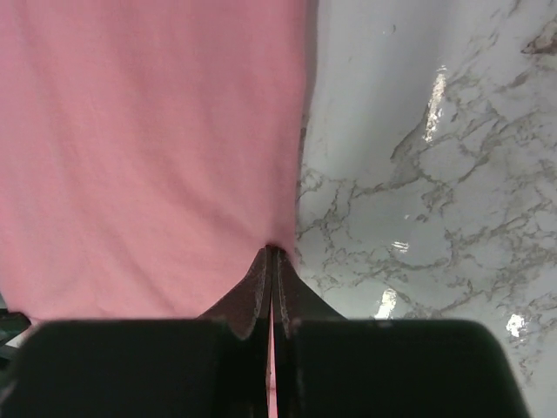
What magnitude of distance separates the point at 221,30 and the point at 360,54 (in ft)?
0.15

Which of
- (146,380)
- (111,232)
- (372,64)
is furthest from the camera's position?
(111,232)

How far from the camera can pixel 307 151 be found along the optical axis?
127 mm

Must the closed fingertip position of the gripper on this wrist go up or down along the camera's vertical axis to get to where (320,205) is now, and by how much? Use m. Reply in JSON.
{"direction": "up", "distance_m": 0.022}

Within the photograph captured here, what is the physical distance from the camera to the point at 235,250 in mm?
154

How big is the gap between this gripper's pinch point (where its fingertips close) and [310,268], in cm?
1.8

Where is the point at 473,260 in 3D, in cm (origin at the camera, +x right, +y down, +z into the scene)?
(7.5, 1.9, 12.9)

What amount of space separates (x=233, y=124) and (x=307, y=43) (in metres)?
0.04

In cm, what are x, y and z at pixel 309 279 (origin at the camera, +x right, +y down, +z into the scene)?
(1.5, 3.1, 15.5)

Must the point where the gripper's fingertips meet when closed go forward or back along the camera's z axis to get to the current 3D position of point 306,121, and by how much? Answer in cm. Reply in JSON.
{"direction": "back", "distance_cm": 2.7}

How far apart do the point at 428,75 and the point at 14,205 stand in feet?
0.69

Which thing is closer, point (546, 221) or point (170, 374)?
point (170, 374)

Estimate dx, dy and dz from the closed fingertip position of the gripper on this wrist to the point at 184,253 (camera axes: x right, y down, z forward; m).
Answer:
(-0.042, 0.000, 0.013)

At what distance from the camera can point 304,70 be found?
114mm

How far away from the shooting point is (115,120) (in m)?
0.14

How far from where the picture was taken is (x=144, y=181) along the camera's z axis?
0.15 metres

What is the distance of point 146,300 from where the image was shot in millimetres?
183

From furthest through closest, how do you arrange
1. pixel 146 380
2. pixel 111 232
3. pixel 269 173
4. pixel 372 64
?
pixel 111 232 → pixel 269 173 → pixel 372 64 → pixel 146 380

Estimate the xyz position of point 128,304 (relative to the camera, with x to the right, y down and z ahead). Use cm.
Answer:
(-8.3, 5.3, 19.0)

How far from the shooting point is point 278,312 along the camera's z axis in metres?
0.08

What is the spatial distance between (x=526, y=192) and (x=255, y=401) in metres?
0.11

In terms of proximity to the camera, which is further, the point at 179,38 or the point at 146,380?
the point at 179,38

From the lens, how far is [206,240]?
6.11 inches

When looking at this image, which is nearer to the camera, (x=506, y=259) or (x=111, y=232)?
(x=506, y=259)

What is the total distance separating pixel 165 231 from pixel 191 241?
1.3 cm

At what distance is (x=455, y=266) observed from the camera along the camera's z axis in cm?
13.2
